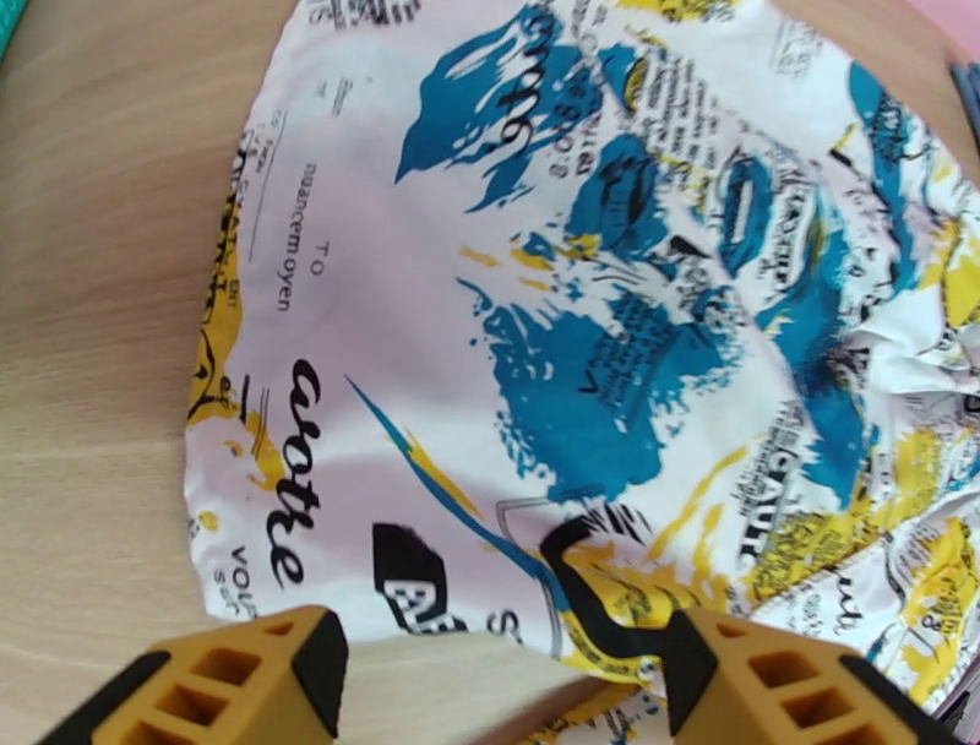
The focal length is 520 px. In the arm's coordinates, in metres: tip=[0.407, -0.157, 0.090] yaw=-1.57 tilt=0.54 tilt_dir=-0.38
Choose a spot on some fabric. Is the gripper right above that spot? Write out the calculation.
Fabric: at (589, 332)
Going straight down, the gripper lands at: (451, 532)
Offset right in the picture ≈ 0.047 m
Offset up in the picture ≈ 0.067 m
Picture right, in the arm's axes = (cos(yaw), sin(yaw)) = (cos(-1.57), sin(-1.57)) = (0.001, -1.000)
Picture up, in the arm's axes = (-sin(yaw), cos(yaw)) = (1.000, 0.001)
Move = offset right * picture right + offset up * picture up = 0.047 * (0.001, -1.000) + 0.067 * (1.000, 0.001) = (0.067, -0.047) m
Goal = tip + move = (0.407, -0.157) + (0.067, -0.047) = (0.474, -0.204) m
Length of the move = sqrt(0.067^2 + (-0.047)^2) = 0.082 m
Lined up (within 0.02 m)? 0.082 >= 0.02, so no
